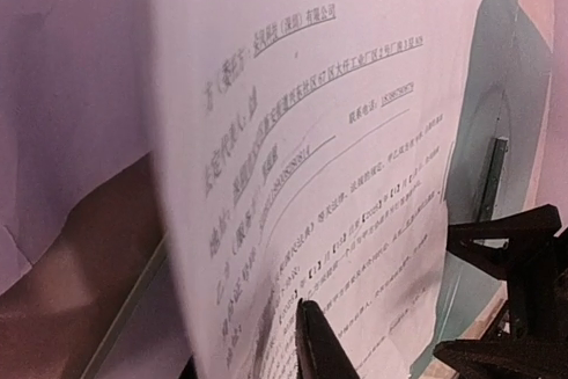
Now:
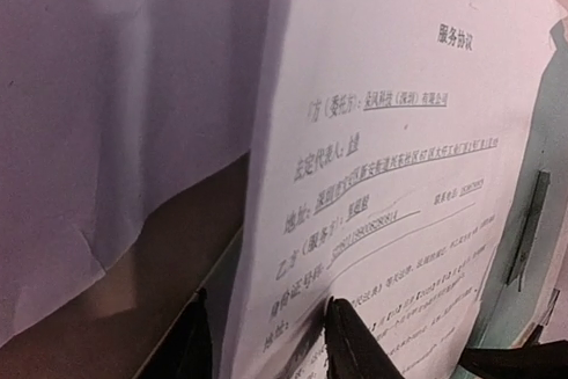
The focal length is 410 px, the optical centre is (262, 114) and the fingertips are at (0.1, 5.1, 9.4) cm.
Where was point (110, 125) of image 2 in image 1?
[26, 124]
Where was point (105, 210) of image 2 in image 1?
[27, 205]
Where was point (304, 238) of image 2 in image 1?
[231, 238]
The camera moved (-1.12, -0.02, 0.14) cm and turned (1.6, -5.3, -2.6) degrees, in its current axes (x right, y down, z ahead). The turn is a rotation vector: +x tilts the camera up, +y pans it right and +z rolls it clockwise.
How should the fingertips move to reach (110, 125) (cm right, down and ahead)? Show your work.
In image 1: (26, 124)
Lens distortion: too large to triangulate
Depth by eye ≈ 7.5 cm
Right of the camera = (x - centre x) · depth / focal length = (110 - 262) · 7.5 / 410 = -2.8 cm
Down from the camera = (y - centre y) · depth / focal length = (125 - 114) · 7.5 / 410 = 0.2 cm
From the fingertips = (right, down, depth) - fingertips = (-2.8, 0.2, 7.5) - (0.1, 5.1, 9.4) = (-2.9, -4.9, -1.9) cm
Between the fingers? no
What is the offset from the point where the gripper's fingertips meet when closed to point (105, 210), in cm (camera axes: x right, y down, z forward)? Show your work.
In image 1: (27, 205)
Lens distortion: too large to triangulate
Depth by eye ≈ 7.6 cm
Right of the camera ≈ -3.1 cm
Down from the camera ≈ 1.9 cm
From the fingertips = (right, down, depth) - fingertips = (-3.1, 1.9, 7.6) - (0.1, 5.1, 9.4) = (-3.2, -3.2, -1.8) cm
Between the fingers? no
